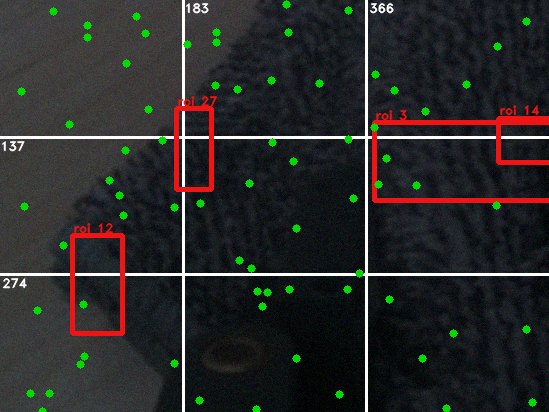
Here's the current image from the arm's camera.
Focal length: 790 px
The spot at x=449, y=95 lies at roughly 90 mm from the camera.
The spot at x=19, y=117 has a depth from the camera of 157 mm.
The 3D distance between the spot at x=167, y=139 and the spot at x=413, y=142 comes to 39 mm.
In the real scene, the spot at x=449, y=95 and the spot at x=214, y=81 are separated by 41 mm, point to point.
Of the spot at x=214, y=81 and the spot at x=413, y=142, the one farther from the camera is the spot at x=214, y=81.
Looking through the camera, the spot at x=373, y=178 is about 91 mm away.
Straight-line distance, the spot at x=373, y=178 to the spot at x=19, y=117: 90 mm.
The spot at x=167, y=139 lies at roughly 113 mm from the camera.
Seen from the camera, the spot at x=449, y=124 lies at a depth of 89 mm.
